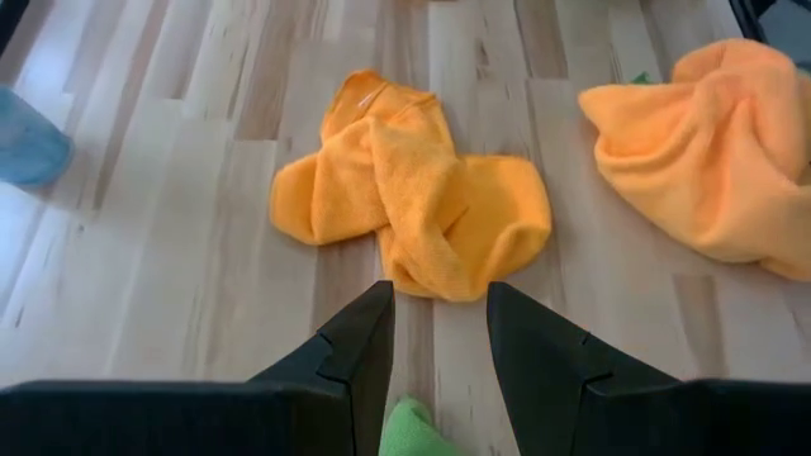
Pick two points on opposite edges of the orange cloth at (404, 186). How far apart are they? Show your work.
True span ~ 18.3 cm
Opposite edges: (321, 145), (536, 252)
Span in the image = sqrt((536 - 321)**2 + (252 - 145)**2) = 240 px
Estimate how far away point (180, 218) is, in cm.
32.6
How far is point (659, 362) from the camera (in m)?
0.287
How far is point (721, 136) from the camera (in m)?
0.271
